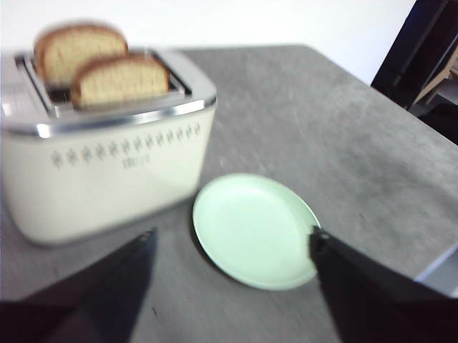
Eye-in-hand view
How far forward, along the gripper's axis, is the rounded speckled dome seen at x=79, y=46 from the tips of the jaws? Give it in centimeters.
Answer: 26.9 centimeters
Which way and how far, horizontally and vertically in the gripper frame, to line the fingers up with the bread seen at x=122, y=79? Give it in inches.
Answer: 4.5 inches to the left / 1.7 inches up
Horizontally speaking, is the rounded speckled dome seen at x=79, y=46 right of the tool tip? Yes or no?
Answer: no
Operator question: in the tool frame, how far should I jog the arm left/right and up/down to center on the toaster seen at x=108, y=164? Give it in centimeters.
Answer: 13.8 centimeters to the left / 4.6 centimeters down
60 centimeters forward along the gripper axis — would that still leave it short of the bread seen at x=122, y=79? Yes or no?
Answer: no
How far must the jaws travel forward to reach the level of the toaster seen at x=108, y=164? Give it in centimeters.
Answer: 22.3 centimeters
